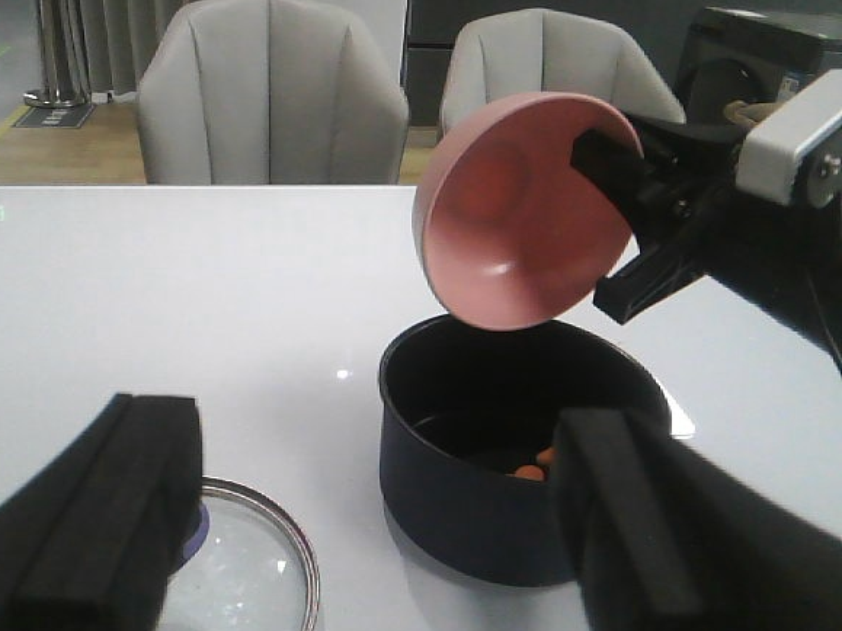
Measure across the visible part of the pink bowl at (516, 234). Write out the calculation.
Real size ≈ 12.5 cm
Edge pixels: (509, 328), (537, 92)
Size in pixels = √((537 - 509)² + (328 - 92)²) = 238 px
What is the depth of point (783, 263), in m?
0.309
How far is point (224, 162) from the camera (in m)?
1.346
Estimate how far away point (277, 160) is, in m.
1.390
